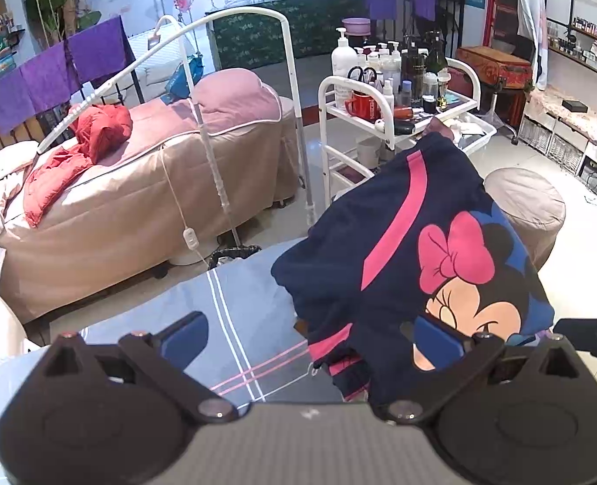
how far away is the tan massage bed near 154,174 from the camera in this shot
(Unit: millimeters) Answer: 1037 millimeters.
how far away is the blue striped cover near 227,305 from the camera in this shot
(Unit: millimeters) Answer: 566 millimeters.
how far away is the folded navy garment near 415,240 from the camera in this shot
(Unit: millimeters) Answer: 310 millimeters.
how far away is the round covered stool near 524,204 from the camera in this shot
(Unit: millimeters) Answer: 686 millimeters.
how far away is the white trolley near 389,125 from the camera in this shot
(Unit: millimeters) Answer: 818 millimeters.
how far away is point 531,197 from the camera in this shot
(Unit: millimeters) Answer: 693 millimeters.
